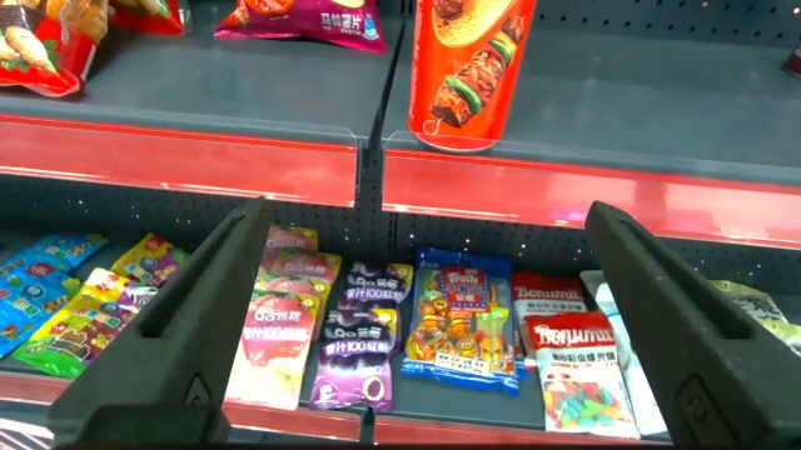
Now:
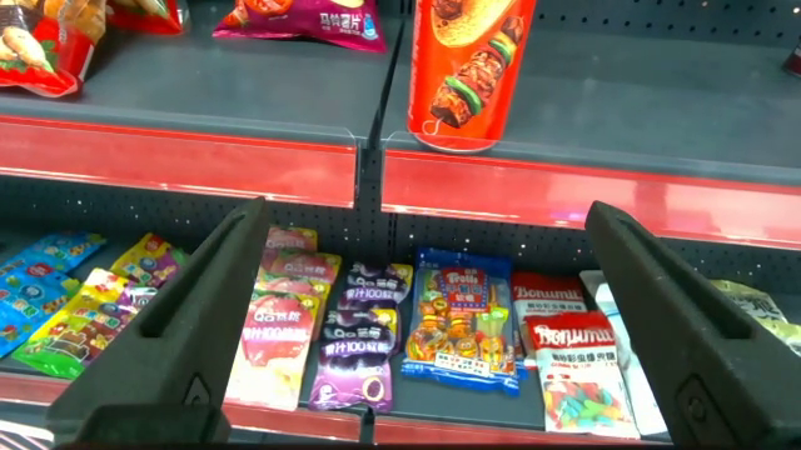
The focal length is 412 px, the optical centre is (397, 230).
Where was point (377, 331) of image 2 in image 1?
[377, 331]
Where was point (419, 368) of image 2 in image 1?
[420, 367]
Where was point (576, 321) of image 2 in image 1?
[576, 321]
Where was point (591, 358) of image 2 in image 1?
[591, 357]
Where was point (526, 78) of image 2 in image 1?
[526, 77]
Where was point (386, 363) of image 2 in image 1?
[386, 362]
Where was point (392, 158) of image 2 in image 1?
[393, 157]
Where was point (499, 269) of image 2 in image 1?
[500, 269]
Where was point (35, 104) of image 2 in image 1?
[38, 103]
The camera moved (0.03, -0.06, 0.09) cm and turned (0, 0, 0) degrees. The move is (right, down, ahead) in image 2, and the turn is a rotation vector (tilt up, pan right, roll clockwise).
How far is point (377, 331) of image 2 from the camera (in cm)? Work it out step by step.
Same point in image 1: (377, 331)
Lens distortion: small
With the camera's turn undone = (377, 331) rotated by (0, 0, 0) degrees = (377, 331)
Disparity in x = 377 - 377 = 0 px, too small to triangulate
Depth by eye ≈ 59.9 cm
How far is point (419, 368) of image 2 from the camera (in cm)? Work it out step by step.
Same point in image 1: (420, 367)
Lens distortion: small
With the camera's turn undone = (420, 367) rotated by (0, 0, 0) degrees = (420, 367)
Disparity in x = 420 - 419 = 1 px, too small to triangulate
Depth by eye ≈ 54.7 cm
